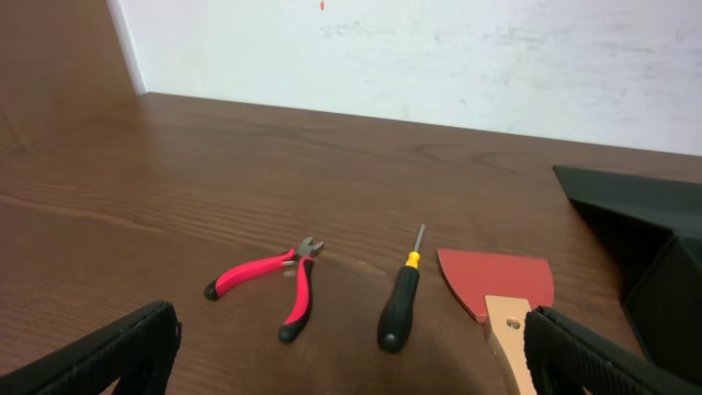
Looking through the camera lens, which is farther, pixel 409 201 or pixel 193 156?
pixel 193 156

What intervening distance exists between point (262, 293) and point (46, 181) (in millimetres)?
339

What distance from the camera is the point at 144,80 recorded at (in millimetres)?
672

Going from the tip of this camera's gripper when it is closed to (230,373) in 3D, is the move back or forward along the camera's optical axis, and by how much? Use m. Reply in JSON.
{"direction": "forward", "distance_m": 0.145}

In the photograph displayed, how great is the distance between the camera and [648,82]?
0.487 m

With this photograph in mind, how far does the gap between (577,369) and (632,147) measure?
609 millimetres

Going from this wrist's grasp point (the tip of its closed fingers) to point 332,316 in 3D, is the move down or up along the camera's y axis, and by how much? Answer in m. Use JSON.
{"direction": "down", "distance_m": 0.059}

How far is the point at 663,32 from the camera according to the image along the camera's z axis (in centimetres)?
45.4

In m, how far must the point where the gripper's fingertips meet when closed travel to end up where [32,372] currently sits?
0.064

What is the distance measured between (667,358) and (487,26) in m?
0.429

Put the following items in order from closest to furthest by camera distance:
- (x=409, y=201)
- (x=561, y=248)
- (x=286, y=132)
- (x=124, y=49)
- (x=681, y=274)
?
(x=681, y=274) < (x=561, y=248) < (x=409, y=201) < (x=286, y=132) < (x=124, y=49)

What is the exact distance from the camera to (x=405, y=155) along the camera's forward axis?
502 millimetres

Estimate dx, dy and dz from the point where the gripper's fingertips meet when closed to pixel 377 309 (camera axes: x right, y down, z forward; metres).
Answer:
(0.020, 0.056, 0.192)

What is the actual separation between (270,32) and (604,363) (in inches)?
23.92

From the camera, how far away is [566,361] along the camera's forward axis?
0.254 feet

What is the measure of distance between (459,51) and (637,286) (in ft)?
1.239

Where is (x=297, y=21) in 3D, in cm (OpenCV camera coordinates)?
(-8.6, -27.3, 54.6)

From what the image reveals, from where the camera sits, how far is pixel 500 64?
51.5 cm

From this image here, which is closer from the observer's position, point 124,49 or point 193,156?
point 193,156

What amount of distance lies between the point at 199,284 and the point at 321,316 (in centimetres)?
11.1

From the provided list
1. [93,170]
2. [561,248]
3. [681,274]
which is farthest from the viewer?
[93,170]

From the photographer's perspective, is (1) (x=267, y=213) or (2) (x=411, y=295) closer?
(2) (x=411, y=295)

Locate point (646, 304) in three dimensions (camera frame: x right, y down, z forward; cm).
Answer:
(22.6, 8.2, 27.2)

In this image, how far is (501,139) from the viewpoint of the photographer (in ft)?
1.804

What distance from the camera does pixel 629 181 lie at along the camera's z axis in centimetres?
45.5

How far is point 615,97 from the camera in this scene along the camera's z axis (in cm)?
50.6

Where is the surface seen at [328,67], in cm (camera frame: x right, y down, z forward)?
(-4.1, -21.2, 57.6)
